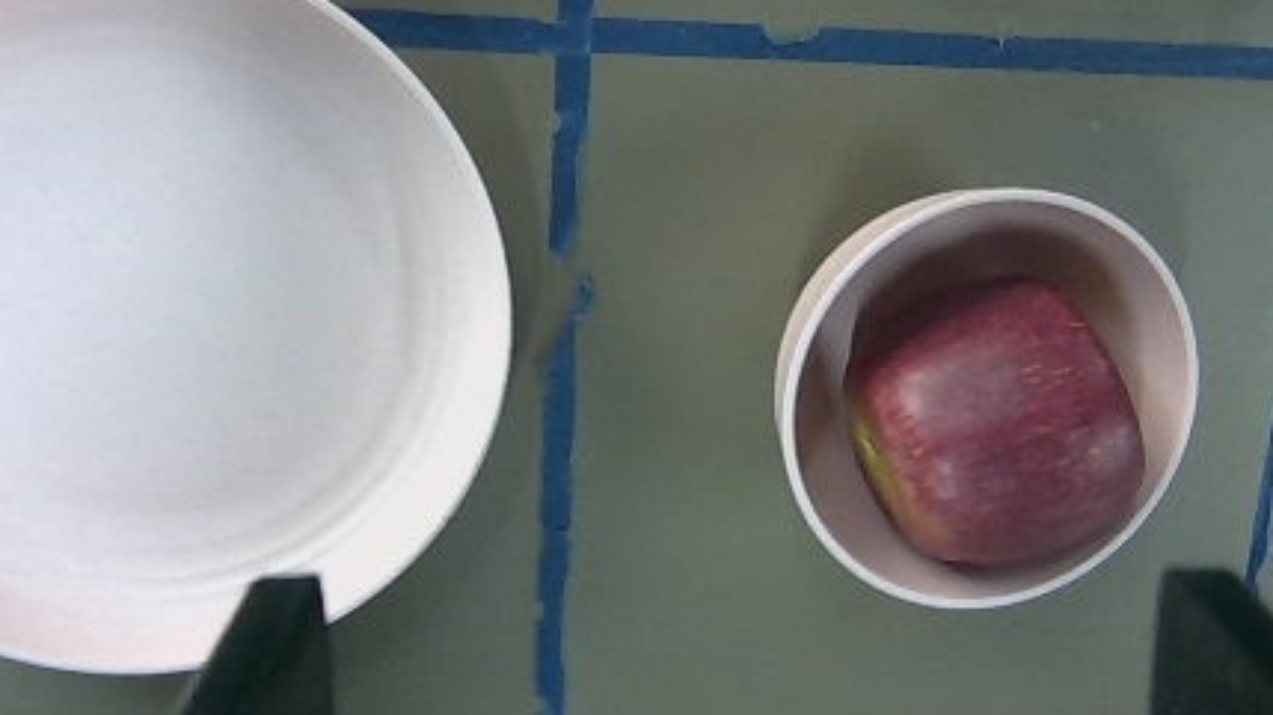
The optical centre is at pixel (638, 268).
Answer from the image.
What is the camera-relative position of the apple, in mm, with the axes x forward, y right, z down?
361, 92, 38
